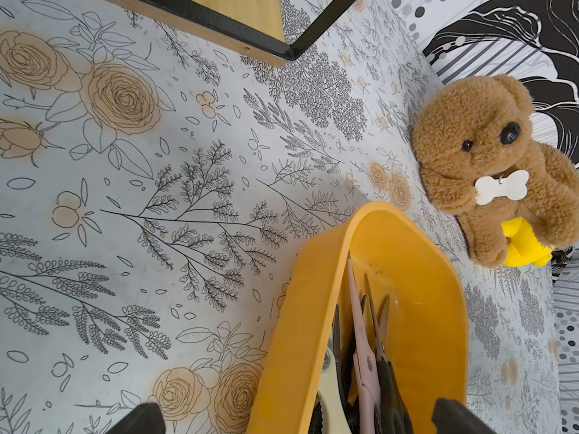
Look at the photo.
- remaining TCP advance to the black scissors located at (396, 424): 71 millimeters
- lateral correction for the shallow orange-yellow plastic storage box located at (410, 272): right
- lateral correction for the black scissors located at (396, 424): right by 73 millimeters
